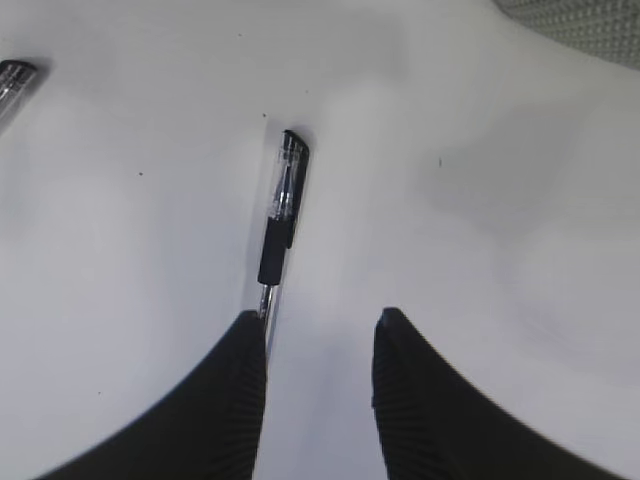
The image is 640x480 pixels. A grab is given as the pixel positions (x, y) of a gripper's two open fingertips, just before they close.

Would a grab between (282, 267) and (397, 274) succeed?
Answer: No

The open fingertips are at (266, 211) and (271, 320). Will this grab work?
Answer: No

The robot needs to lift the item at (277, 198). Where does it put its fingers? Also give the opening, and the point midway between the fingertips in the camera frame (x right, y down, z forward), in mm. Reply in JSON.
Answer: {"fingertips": [[243, 206], [322, 220]], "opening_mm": 36, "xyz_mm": [-17, -3, 218]}

